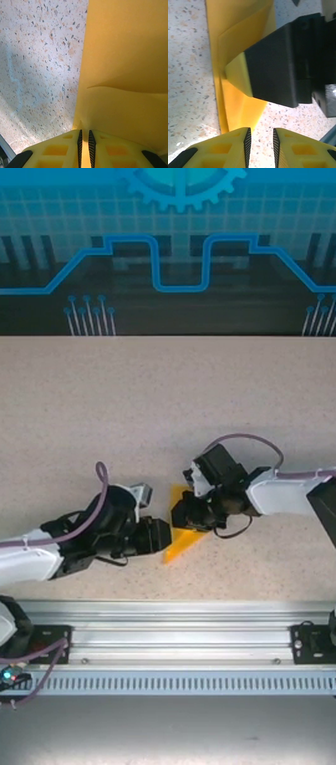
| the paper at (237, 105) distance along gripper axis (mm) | 50 |
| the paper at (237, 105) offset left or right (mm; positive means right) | -26 |
